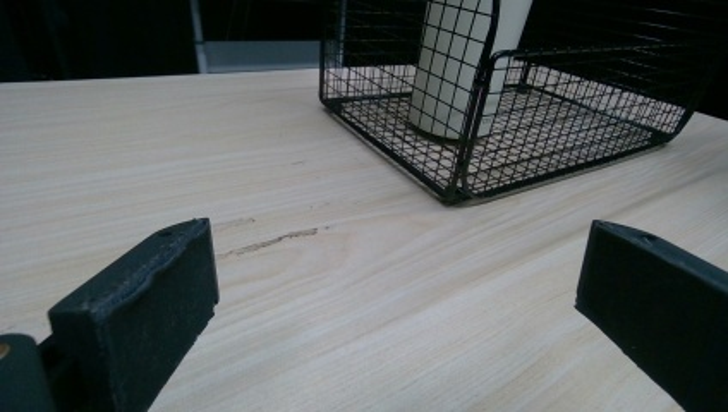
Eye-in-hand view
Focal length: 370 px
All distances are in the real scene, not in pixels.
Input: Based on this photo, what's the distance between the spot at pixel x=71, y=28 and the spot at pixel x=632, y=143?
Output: 74.3 inches
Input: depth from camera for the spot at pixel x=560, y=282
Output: 7.9 inches
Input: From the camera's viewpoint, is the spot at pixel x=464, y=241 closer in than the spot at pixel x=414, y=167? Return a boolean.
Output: True
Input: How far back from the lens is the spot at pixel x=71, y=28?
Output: 56.9 inches
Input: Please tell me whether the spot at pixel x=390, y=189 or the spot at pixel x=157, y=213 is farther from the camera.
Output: The spot at pixel x=390, y=189
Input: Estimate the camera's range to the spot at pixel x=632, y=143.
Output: 14.9 inches
